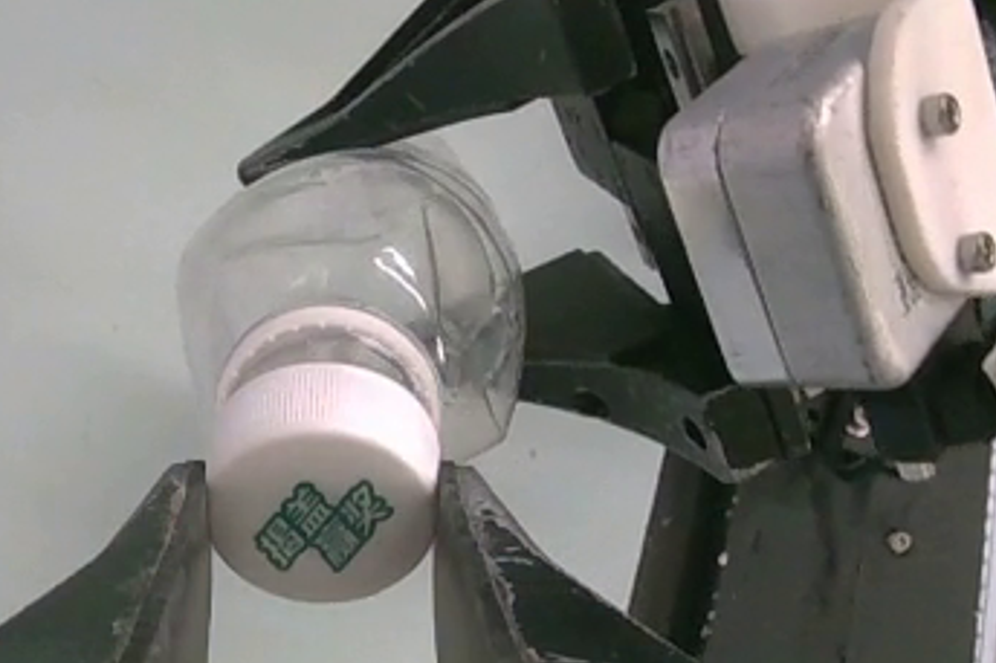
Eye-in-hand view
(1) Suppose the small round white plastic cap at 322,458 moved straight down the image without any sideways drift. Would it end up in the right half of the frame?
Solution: no
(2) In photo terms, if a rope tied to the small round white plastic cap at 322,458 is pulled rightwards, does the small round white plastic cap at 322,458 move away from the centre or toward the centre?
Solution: toward the centre
